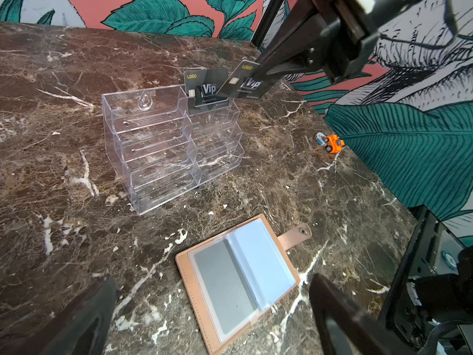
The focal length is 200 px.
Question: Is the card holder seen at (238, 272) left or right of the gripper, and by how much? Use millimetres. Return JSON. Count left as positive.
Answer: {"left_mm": -36}

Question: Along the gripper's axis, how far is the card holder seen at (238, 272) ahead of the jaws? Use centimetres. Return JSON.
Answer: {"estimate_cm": 11.3}

